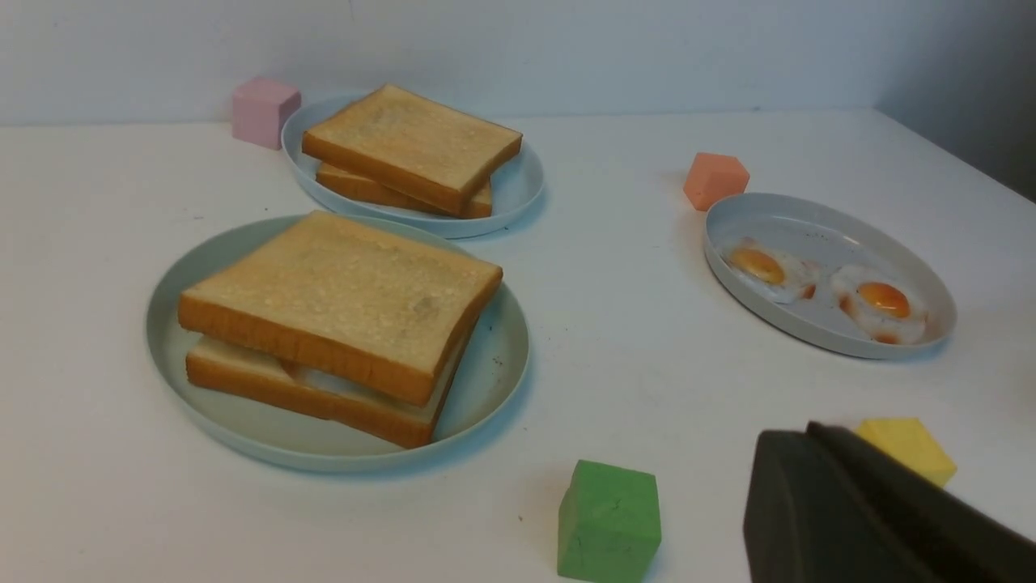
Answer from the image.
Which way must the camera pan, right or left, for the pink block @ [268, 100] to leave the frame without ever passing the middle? Right.
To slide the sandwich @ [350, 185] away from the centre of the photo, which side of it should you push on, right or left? Right.
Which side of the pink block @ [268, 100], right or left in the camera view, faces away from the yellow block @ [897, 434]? Left.
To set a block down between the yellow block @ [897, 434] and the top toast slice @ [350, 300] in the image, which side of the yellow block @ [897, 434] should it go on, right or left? Left.
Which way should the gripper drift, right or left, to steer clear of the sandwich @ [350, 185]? Right.
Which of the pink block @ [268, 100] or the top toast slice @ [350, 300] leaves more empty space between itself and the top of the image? The top toast slice.
